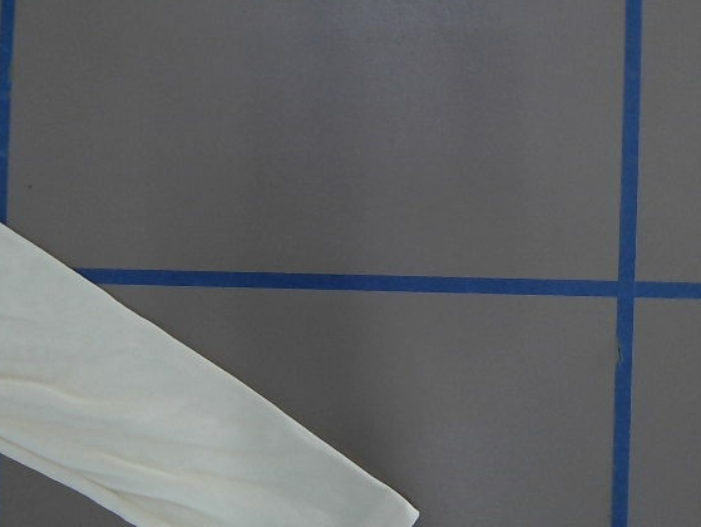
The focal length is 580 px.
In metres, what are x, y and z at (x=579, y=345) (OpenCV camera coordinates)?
(0.140, 0.050, 0.351)

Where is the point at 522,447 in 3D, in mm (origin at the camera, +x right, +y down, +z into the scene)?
(106, 113, 353)

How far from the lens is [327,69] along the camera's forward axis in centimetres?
36.7

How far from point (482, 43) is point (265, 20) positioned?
5.38 inches

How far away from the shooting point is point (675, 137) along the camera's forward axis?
347 mm

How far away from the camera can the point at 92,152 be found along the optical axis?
1.246 ft

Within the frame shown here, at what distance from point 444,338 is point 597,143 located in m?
0.151

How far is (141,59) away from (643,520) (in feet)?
1.400

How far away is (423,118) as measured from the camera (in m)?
0.361

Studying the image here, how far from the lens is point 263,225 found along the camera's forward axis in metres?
0.369

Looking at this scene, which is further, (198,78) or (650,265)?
(198,78)

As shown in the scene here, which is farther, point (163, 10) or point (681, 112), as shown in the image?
point (163, 10)

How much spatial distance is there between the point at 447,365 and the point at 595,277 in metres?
0.105

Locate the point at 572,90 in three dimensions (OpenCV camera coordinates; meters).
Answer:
(0.136, -0.105, 0.353)

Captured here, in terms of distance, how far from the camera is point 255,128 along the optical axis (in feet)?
1.215

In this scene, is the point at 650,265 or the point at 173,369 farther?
the point at 173,369

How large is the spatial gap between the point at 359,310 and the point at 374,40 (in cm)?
16.9

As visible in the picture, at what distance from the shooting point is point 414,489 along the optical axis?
35.9 cm

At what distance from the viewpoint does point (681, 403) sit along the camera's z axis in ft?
1.133

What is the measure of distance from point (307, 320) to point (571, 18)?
0.810 ft

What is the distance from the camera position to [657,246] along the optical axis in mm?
347
